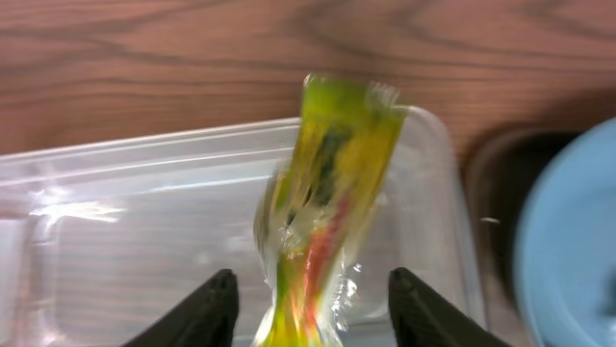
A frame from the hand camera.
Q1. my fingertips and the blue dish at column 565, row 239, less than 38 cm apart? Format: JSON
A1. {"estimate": true}

